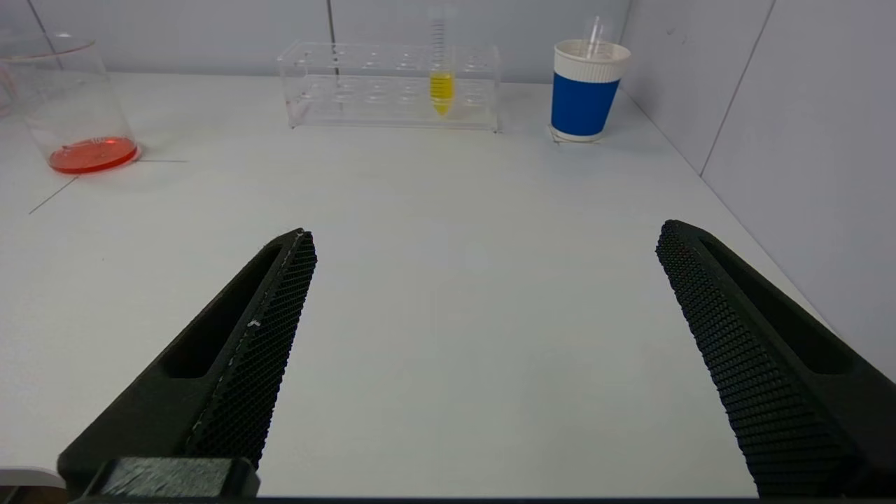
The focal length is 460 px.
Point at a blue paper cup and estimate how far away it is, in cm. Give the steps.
Location: (586, 78)
Endpoints: (586, 141), (592, 59)
Size in pixels = √((592 - 586)² + (141 - 59)²) = 82 px
Real size ≈ 8.8 cm
Depth = focal length × real size / size in pixels = 460 × 8.8 / 82 = 49.4 cm
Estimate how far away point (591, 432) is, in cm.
23.0
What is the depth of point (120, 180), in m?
0.411
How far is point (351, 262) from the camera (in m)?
0.330
